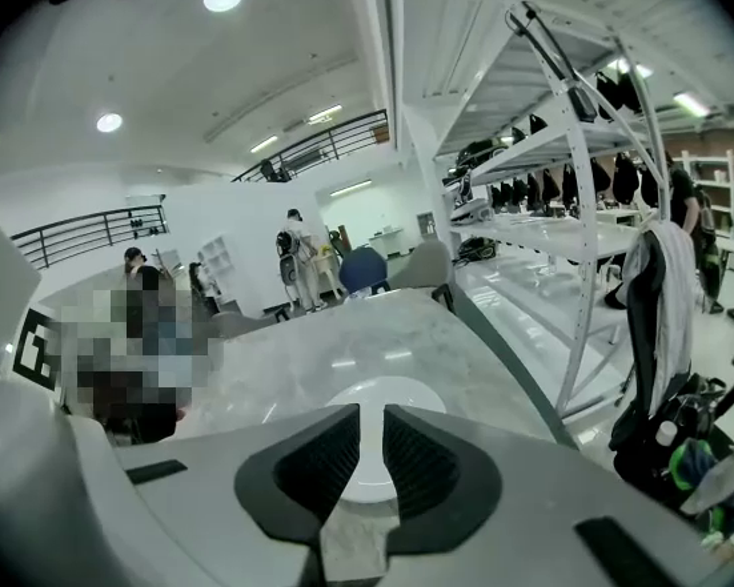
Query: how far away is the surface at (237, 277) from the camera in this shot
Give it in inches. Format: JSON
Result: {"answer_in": 151.6}
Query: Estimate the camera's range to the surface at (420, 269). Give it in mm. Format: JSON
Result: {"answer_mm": 1165}
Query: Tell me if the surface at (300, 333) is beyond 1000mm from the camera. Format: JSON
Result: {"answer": false}
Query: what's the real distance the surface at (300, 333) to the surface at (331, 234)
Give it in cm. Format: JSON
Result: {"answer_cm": 341.5}
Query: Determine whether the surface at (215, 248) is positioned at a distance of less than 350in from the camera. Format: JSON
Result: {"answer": true}
